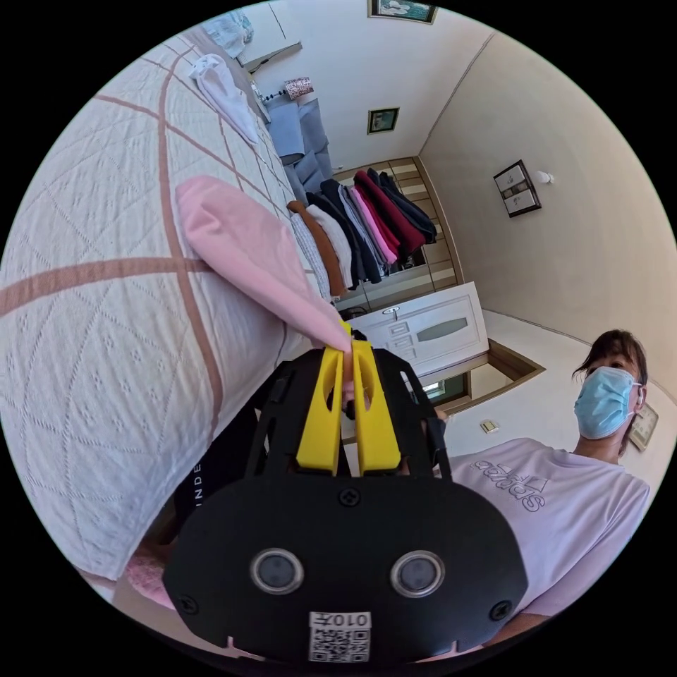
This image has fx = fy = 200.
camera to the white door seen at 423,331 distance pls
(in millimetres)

Roughly 2132 millimetres.

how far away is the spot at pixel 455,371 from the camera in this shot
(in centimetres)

The camera is 220.7 centimetres from the spot at pixel 455,371.

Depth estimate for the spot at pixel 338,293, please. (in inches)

That's 24.1 inches.

